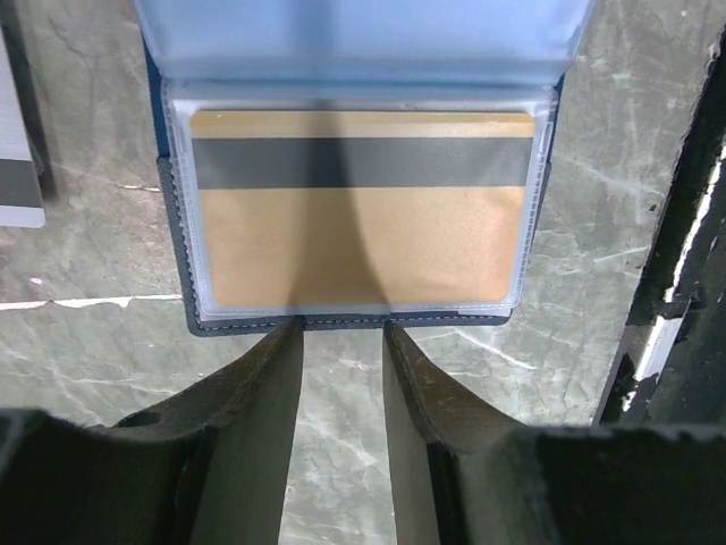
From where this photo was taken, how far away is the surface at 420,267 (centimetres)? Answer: 13.6 cm.
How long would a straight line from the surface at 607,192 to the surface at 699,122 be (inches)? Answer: 1.2 in.
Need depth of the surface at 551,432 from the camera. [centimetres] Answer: 3.3 cm.
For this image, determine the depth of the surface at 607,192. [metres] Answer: 0.147 m.
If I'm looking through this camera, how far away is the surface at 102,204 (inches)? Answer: 5.4 in.
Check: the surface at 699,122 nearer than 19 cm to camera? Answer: Yes.
